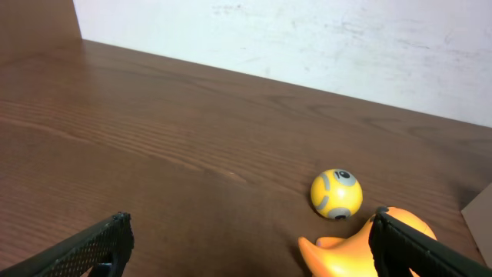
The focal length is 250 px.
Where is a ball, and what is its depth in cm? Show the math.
Position in the image: (337, 195)
Edges: (310, 194), (362, 194)
Size in pixels = 362 - 310 = 52 px
Real size ≈ 5.6 cm
Depth = focal length * real size / size in pixels = 250 * 5.6 / 52 = 26.9 cm
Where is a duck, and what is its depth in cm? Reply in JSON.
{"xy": [361, 246], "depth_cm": 21.2}
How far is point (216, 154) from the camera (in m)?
0.369
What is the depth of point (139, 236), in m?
0.252
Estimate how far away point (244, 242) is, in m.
0.263
